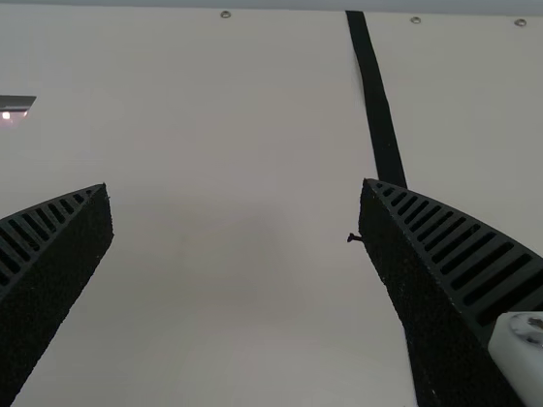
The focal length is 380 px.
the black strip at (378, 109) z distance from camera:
40 centimeters.
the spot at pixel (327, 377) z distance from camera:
25 centimeters.
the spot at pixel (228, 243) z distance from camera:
30 centimeters.
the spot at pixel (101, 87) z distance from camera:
41 centimeters.
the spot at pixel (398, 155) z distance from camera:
37 centimeters.
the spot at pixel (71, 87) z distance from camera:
41 centimeters.
